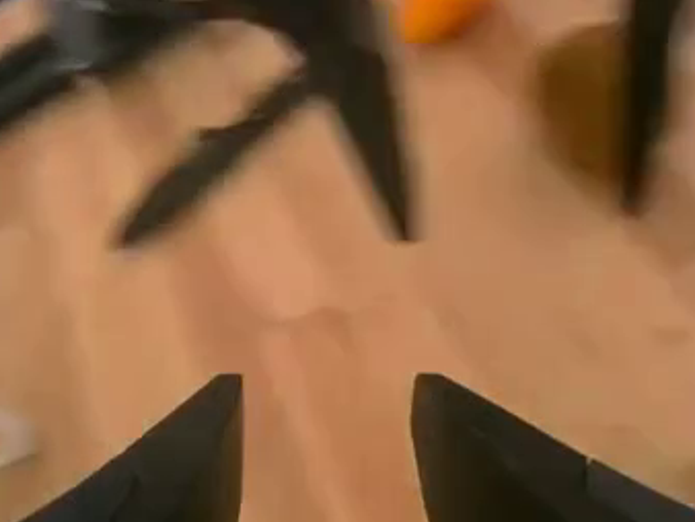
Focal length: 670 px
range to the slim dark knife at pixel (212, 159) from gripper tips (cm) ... 33
